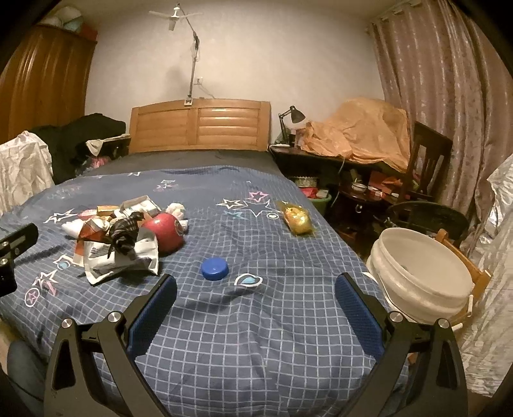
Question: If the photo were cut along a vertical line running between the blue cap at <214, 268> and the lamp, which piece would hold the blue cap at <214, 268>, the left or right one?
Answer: left

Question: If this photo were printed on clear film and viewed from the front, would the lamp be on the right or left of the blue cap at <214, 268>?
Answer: right

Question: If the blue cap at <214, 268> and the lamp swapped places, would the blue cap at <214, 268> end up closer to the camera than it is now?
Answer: no

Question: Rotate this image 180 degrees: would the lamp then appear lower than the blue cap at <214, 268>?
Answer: yes

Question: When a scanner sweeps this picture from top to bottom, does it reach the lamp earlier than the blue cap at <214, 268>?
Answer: yes

